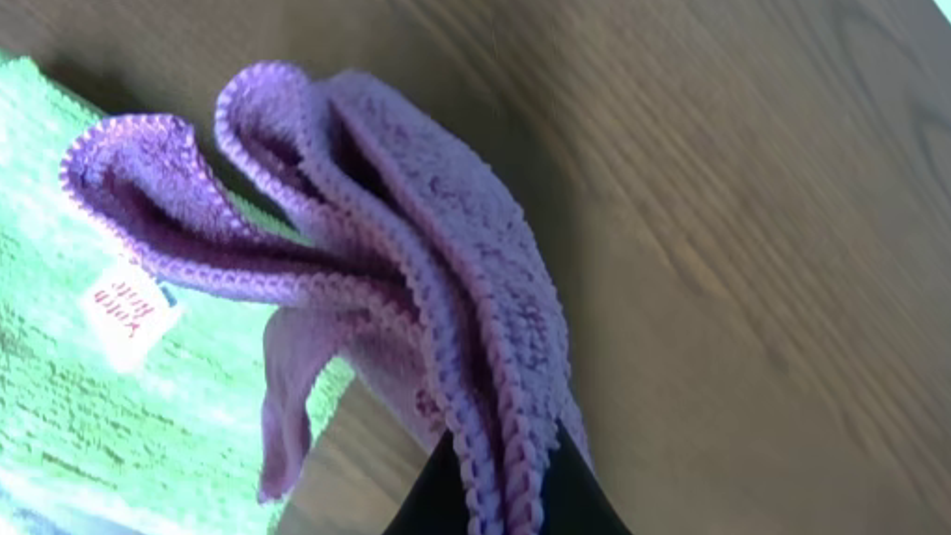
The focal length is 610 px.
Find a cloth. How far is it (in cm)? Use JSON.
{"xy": [137, 446], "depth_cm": 19.5}
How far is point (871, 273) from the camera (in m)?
0.42
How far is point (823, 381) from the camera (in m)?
0.39
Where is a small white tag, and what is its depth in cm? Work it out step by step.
Location: (131, 312)
Endpoints: (94, 283), (153, 343)
Size in pixels = √((153 − 94)² + (343 − 283)²) = 84 px
True size ≈ 2.6 cm
Distance from the camera = focal length × true size / size in pixels = 610 × 2.6 / 84 = 18.9 cm
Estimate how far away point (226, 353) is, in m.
0.21
